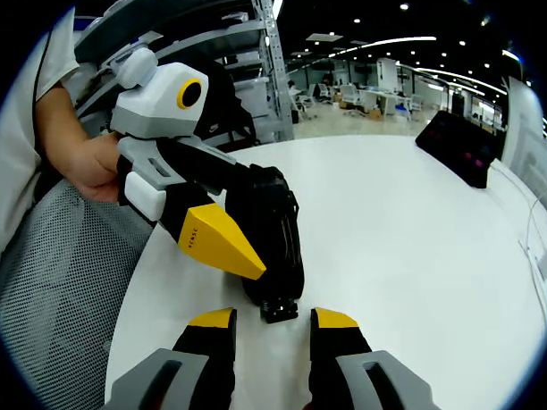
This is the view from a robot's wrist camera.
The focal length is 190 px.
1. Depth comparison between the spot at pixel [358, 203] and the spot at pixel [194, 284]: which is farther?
The spot at pixel [358, 203]
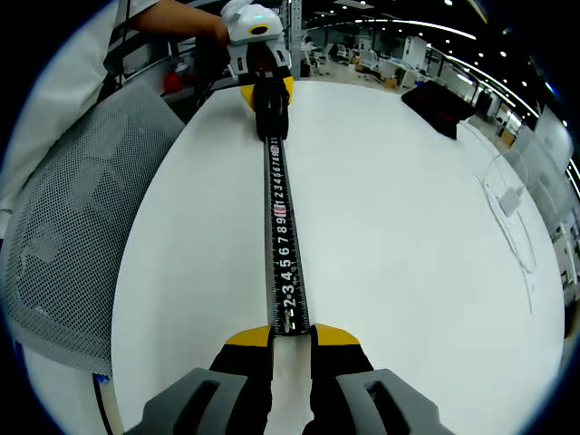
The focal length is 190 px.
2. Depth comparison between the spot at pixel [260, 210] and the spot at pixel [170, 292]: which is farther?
The spot at pixel [260, 210]
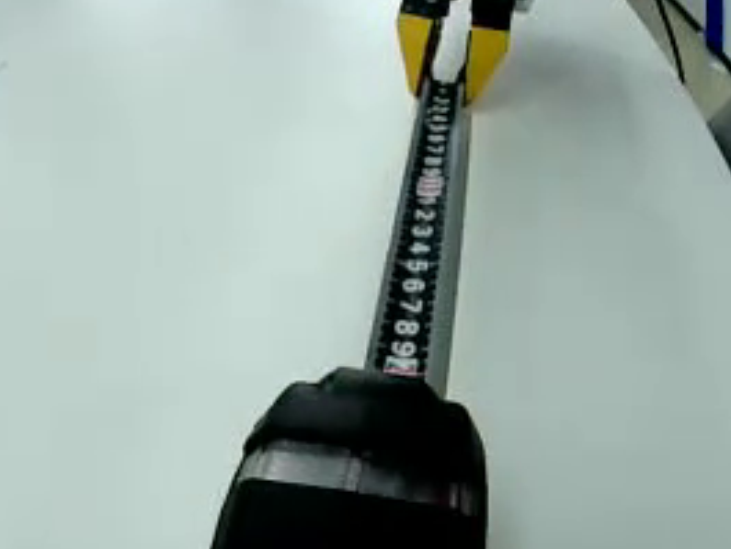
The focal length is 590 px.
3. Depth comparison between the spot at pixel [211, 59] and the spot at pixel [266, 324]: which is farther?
The spot at pixel [211, 59]
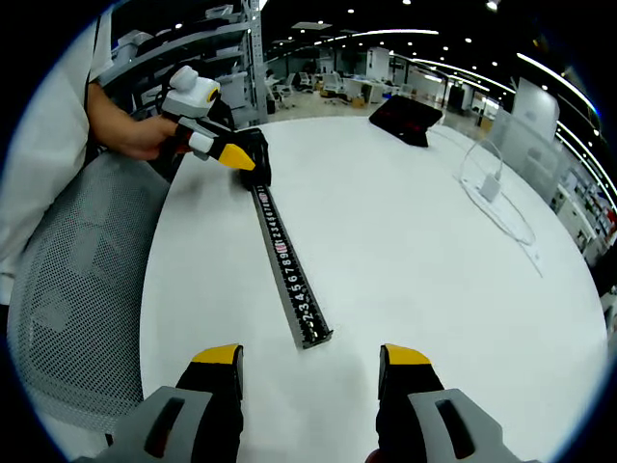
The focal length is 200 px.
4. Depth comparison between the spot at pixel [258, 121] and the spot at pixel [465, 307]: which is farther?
The spot at pixel [258, 121]
